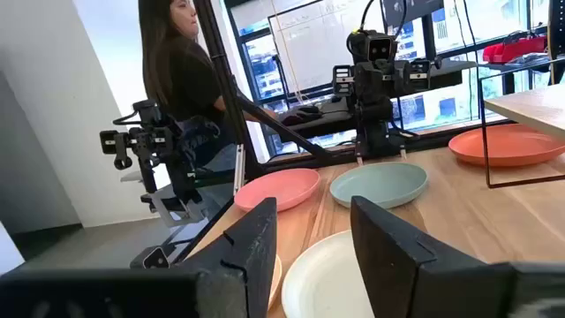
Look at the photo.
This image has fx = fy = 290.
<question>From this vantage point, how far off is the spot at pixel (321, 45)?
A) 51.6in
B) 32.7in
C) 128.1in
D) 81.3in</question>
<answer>C</answer>
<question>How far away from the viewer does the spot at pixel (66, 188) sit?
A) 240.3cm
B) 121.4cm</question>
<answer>A</answer>
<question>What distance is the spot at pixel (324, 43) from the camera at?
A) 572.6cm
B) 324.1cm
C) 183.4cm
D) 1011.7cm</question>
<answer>B</answer>
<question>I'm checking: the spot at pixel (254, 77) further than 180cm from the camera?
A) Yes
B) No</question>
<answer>A</answer>
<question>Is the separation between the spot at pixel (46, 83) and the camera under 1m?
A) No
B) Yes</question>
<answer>A</answer>
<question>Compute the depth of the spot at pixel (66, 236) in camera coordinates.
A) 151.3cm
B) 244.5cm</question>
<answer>B</answer>
